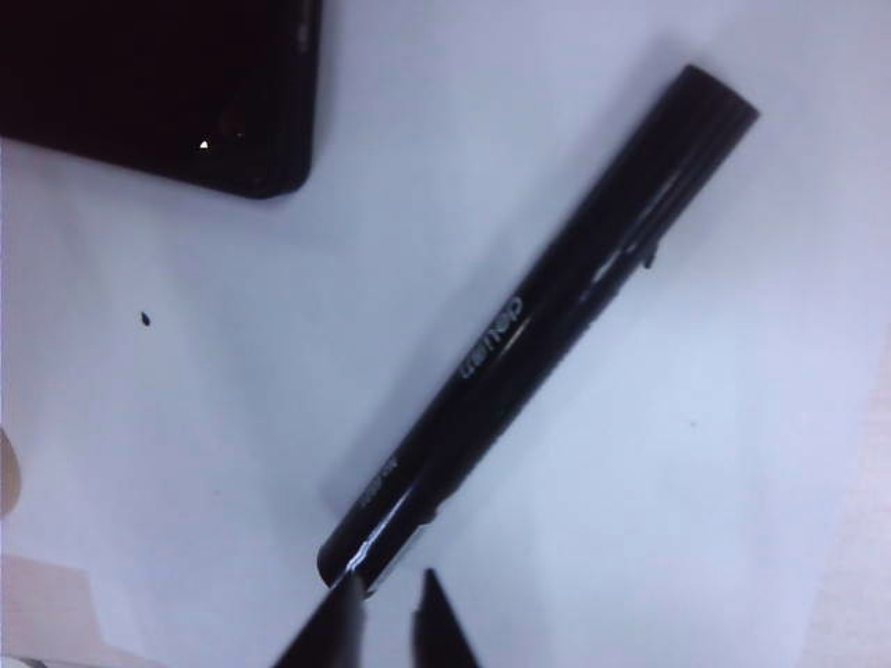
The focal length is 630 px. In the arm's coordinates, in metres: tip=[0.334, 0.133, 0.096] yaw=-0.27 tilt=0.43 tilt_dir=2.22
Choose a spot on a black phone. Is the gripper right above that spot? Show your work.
Black phone: pixel (192, 91)
Where the gripper would land: (487, 449)
Gap right in the image ~ -0.066 m
Gap up in the image ~ 0.073 m
Image right, in the arm's axes = (cos(yaw), sin(yaw)) = (cos(-0.27), sin(-0.27)) = (0.964, -0.267)
Image up, in the arm's axes = (-sin(yaw), cos(yaw)) = (0.267, 0.964)
Move = gap right * image right + gap up * image up = -0.066 * (0.964, -0.267) + 0.073 * (0.267, 0.964) = (-0.044, 0.088) m
New position = tip + move = (0.334, 0.133) + (-0.044, 0.088) = (0.290, 0.221) m
Distance to move = sqrt((-0.044)**2 + 0.088**2) = 0.098 m
Lined up (within 0.02 m)? 0.098 >= 0.02, so no
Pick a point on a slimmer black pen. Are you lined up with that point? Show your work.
Slimmer black pen: pixel (698, 121)
Where the gripper would land: (487, 449)
Gap right in the image ~ 0.034 m
Gap up in the image ~ 0.068 m
Image right, in the arm's axes = (cos(yaw), sin(yaw)) = (cos(-0.27), sin(-0.27)) = (0.964, -0.267)
Image up, in the arm's axes = (-sin(yaw), cos(yaw)) = (0.267, 0.964)
Move = gap right * image right + gap up * image up = 0.034 * (0.964, -0.267) + 0.068 * (0.267, 0.964) = (0.051, 0.056) m
New position = tip + move = (0.334, 0.133) + (0.051, 0.056) = (0.385, 0.189) m
Distance to move = sqrt(0.051**2 + 0.056**2) = 0.076 m
Lined up (within 0.02 m)? 0.076 >= 0.02, so no
